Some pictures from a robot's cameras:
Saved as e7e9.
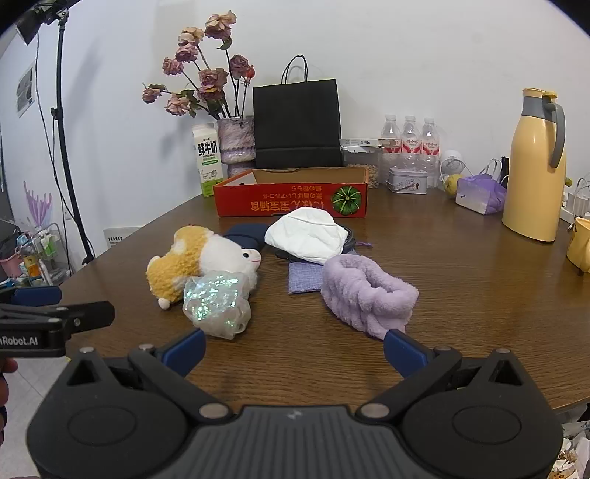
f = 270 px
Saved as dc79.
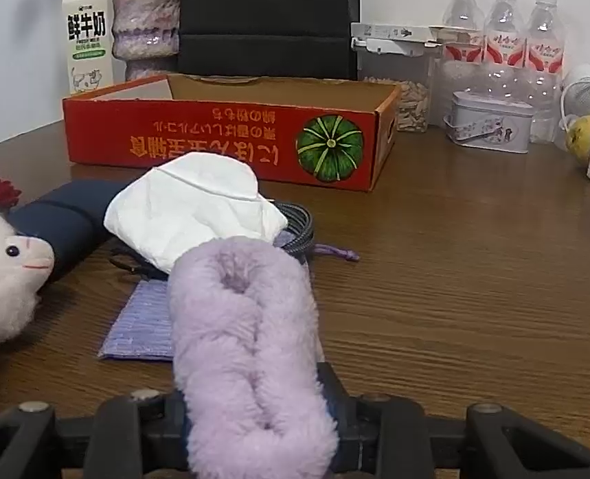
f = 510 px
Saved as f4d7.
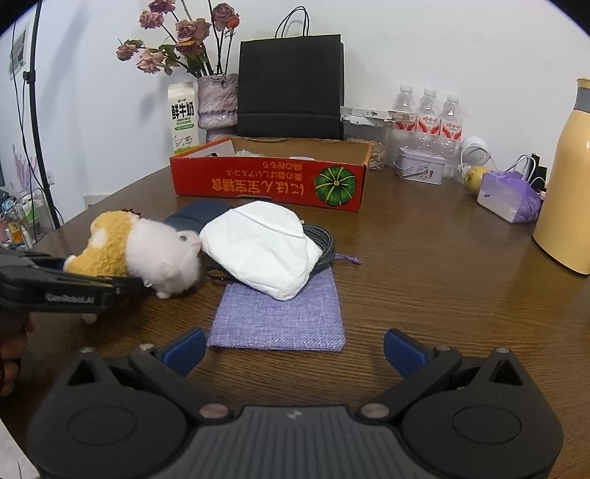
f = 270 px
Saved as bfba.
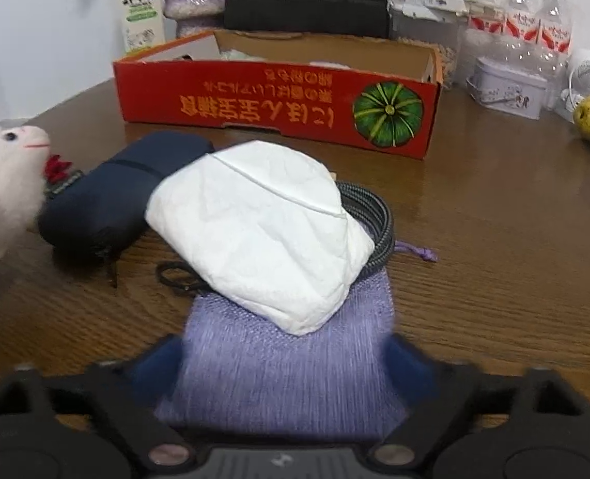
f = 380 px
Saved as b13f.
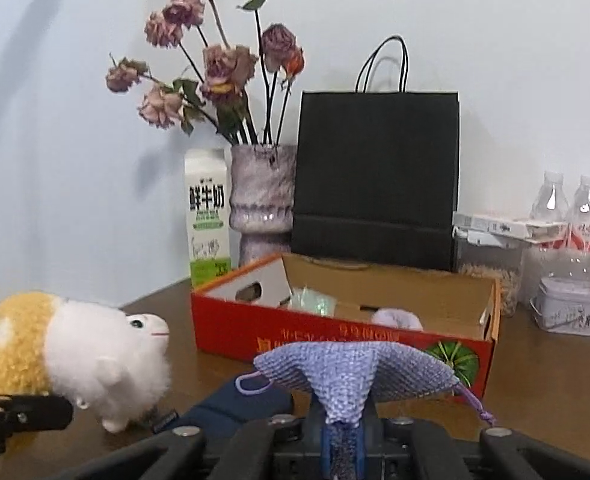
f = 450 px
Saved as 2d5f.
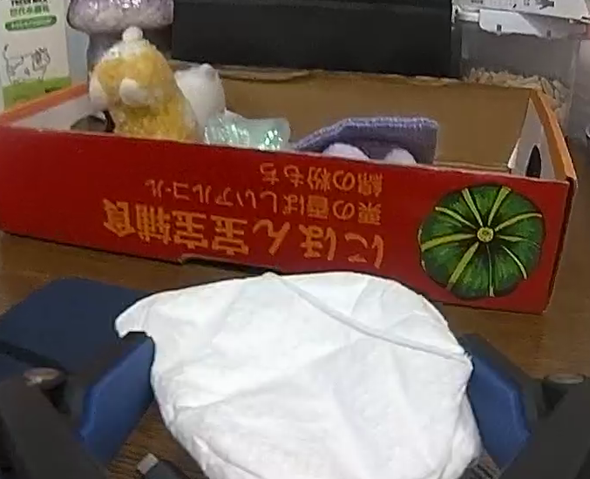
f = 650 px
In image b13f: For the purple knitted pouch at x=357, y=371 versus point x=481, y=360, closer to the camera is the purple knitted pouch at x=357, y=371.
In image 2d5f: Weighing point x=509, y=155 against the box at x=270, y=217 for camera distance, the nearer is the box at x=270, y=217.
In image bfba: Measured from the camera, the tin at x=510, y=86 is 17.4 in away.
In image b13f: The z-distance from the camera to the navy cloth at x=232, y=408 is 13.2 in.
